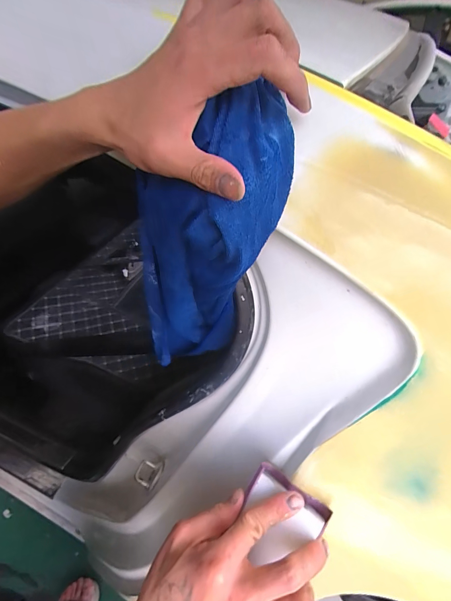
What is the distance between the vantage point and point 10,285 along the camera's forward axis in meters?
0.997

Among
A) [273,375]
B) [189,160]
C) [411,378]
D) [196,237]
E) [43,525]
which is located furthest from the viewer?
[43,525]

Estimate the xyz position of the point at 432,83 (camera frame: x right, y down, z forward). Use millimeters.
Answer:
(692, -728, 1042)

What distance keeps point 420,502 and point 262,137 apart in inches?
13.03

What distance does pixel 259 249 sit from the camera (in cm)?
24.7

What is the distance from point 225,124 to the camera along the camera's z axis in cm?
22.0

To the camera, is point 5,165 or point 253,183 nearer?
point 253,183

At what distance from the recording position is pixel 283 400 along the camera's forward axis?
0.331m

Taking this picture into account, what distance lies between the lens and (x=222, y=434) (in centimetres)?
37.7

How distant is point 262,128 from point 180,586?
349mm

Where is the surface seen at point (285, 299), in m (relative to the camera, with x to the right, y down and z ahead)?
(0.059, -0.001, 0.302)

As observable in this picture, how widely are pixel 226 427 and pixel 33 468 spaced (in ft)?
2.872

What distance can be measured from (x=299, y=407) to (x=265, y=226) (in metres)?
0.192

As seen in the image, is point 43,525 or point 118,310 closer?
point 118,310

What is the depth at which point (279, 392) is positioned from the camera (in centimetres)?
33.3

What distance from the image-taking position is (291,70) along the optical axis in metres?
0.188

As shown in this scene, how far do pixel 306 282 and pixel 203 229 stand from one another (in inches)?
4.55

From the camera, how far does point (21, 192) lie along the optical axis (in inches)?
11.28

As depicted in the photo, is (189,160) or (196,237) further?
(196,237)

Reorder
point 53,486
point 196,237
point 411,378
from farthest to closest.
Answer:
point 53,486, point 411,378, point 196,237

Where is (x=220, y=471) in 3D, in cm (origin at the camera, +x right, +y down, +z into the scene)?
(-0.5, 20.4, 37.1)

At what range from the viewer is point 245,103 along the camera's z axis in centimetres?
21.9

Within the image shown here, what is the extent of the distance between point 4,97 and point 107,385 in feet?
2.199
